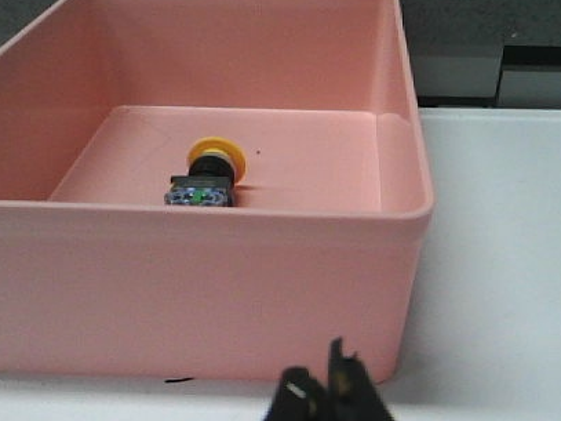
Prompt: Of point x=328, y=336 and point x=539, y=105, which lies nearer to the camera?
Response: Point x=328, y=336

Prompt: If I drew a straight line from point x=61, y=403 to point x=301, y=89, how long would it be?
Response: Approximately 12.9 in

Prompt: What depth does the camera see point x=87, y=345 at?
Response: Approximately 12.4 in

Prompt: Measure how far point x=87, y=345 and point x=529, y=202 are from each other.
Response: Approximately 11.8 in

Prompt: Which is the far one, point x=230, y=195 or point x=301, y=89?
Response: Point x=301, y=89

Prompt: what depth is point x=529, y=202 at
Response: Approximately 17.9 in

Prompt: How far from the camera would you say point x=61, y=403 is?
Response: Approximately 12.5 in

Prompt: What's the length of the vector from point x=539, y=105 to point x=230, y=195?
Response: Approximately 12.5 in

